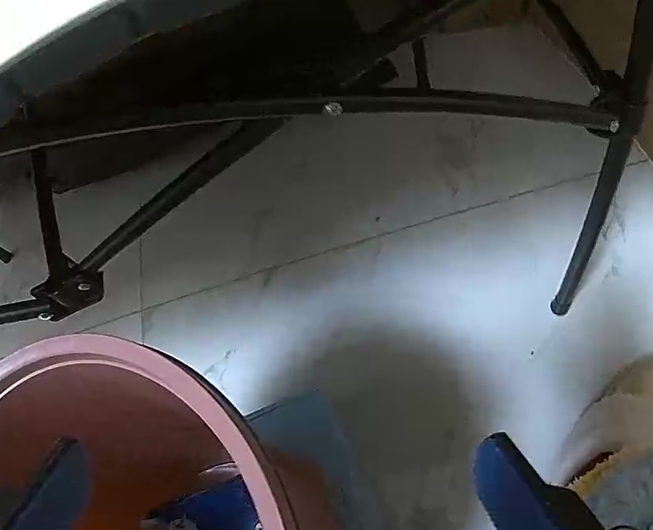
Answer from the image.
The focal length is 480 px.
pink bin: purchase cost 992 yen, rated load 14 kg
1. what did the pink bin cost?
992 yen
2. Find the distance between the point at column 165, row 157 and the point at column 37, row 30. (Unit: inches) Answer in JSON.
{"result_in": 29.5}
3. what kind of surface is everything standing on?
It's a pale tiled floor with faint grey marbling.
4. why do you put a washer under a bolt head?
It spreads the clamping load and protects the surface underneath.
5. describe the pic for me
A wrist or gripper camera looks down at a pale tiled floor with a pink bin at lower left, black metal furniture legs above, and dark blue gripper fingers at the bottom.
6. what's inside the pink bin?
something dark blue and shiny
7. Looking at this photo, what's the depth of the white floor at column 441, row 245? (Unit: inches) Answer in JSON.
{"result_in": 23.7}
8. Estimate how far the point at column 33, row 221 lies from the white floor at column 441, row 245 in the physical scene. (Unit: inches) Answer in JSON.
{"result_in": 29.2}
